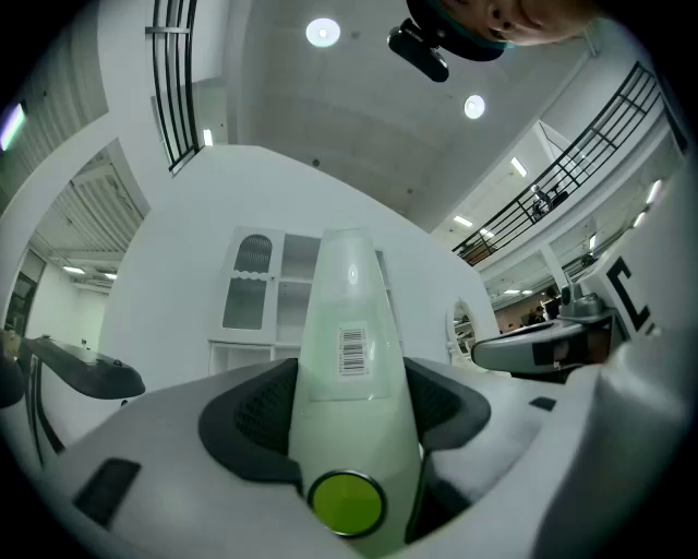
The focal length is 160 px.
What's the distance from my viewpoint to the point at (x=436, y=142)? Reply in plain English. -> The point at (x=436, y=142) sits about 3691 mm away.
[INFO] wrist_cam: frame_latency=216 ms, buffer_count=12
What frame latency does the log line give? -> The log line gives a frame latency of 216 ms.
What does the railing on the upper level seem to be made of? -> Dark painted metal
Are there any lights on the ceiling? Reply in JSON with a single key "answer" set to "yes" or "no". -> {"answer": "yes"}
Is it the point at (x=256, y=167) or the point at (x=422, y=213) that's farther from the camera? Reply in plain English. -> the point at (x=422, y=213)
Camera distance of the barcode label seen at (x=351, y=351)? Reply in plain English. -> I'd say 81 mm.
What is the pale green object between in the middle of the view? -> The pale green object is between the two dark gripper jaws.
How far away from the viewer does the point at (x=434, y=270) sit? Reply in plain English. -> Depth: 1726 mm.
